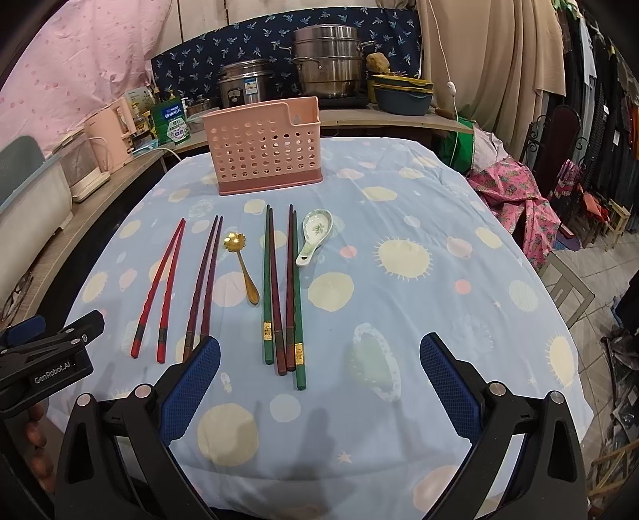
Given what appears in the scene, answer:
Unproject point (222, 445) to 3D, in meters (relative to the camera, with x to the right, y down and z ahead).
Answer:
(-0.076, 0.135, 0.143)

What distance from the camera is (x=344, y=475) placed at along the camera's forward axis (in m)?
0.128

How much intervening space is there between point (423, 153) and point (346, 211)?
0.332m

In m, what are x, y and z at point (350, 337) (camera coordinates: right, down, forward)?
(0.026, 0.060, 0.209)

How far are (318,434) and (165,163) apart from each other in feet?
3.025

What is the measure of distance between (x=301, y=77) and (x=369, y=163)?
627 millimetres

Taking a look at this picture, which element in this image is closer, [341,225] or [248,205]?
[341,225]

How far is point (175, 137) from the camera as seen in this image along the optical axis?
679 mm

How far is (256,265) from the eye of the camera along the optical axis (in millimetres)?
274

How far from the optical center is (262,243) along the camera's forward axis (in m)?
0.301

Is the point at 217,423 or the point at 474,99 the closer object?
the point at 217,423

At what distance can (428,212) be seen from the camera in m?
0.327

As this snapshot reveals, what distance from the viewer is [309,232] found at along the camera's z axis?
0.305 metres

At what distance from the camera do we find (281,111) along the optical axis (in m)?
0.309

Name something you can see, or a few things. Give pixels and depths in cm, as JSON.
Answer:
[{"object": "gold flower spoon", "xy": [241, 263], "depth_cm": 27.8}, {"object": "white ceramic spoon", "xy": [314, 236], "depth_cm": 30.0}, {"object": "pink perforated utensil holder", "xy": [265, 154], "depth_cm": 35.9}]

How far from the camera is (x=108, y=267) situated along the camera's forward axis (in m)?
0.292

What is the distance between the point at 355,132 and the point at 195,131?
24.93 inches

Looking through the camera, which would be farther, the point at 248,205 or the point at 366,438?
the point at 248,205
